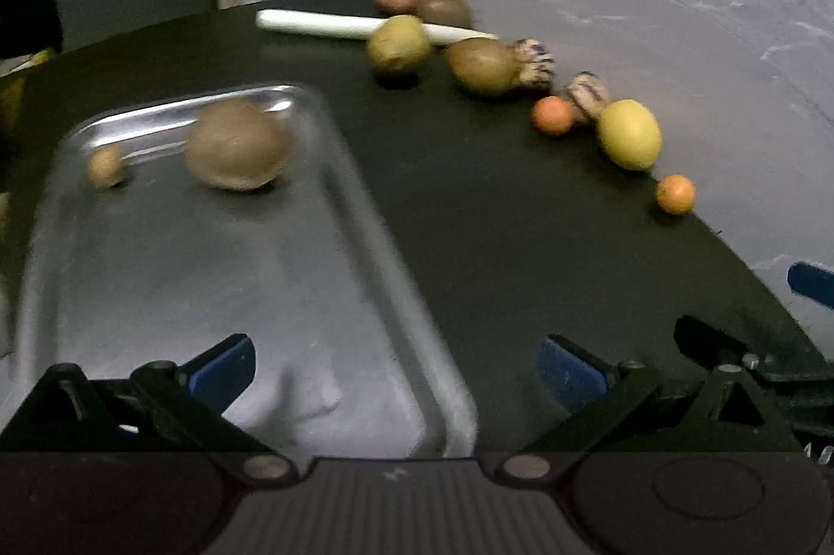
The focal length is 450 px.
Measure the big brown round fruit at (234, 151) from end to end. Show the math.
Real size ≈ 5.6 cm
Endpoints: (213, 188), (262, 107)
Size in the image = √((262 - 213)² + (188 - 107)²) = 95 px
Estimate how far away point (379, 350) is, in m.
0.209
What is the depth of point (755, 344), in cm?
23.8
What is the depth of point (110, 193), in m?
0.251
